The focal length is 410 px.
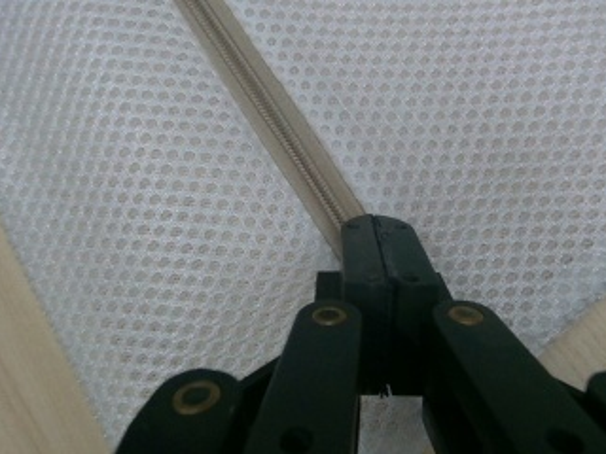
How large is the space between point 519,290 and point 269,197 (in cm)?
7.1

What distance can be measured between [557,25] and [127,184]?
13.2 cm

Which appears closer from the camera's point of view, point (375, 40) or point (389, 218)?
point (389, 218)

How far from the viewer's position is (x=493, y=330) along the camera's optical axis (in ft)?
0.207

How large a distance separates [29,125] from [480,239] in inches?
5.56

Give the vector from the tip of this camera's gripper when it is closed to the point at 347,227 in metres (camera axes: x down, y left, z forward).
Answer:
(-0.006, 0.009, -0.021)

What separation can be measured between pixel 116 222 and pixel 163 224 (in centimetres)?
1.5

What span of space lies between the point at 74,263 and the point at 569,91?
5.85 inches

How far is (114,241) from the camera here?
124 mm

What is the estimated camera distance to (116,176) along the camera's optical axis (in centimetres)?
12.7

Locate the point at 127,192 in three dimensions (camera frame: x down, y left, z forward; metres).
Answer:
(-0.010, 0.051, 0.126)

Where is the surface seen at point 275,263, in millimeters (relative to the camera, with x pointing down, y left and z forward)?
(10, 7, 113)

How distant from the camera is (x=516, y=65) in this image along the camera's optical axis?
11.0 cm

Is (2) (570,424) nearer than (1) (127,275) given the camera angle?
Yes

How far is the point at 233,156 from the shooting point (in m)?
0.122

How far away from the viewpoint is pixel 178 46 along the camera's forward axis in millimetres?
131

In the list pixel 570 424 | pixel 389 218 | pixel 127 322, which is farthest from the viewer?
pixel 127 322

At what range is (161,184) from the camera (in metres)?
0.125

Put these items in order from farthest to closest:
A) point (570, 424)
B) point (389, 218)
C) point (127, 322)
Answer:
point (127, 322) > point (389, 218) > point (570, 424)

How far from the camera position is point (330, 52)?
0.122 metres

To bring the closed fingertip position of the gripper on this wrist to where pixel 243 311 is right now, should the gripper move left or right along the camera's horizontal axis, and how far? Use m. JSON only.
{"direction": "left", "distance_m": 0.035}

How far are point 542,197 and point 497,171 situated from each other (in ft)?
0.045

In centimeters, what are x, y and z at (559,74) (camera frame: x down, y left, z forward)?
(-4.2, -7.1, 10.7)

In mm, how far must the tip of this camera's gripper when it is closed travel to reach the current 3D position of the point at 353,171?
23

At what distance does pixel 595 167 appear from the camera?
10.2 cm

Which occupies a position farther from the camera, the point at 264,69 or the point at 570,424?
the point at 264,69

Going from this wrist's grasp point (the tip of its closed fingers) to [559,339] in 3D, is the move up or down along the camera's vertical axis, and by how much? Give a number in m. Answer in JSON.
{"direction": "down", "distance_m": 0.023}
